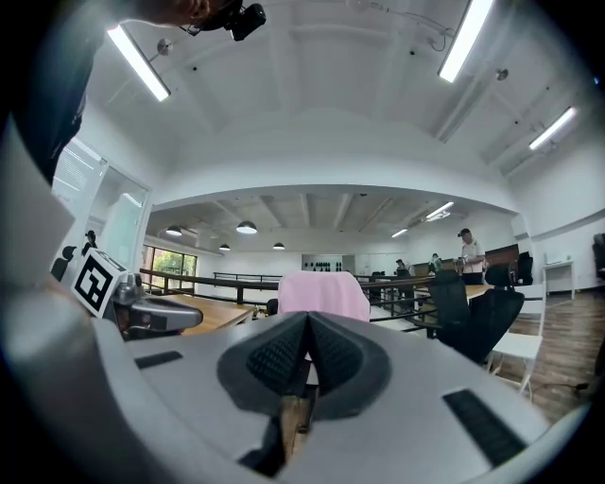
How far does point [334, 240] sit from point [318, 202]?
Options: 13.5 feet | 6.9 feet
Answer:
6.9 feet
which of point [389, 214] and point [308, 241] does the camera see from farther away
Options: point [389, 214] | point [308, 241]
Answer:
point [308, 241]
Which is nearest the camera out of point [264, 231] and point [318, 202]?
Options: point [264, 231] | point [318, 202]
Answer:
point [318, 202]
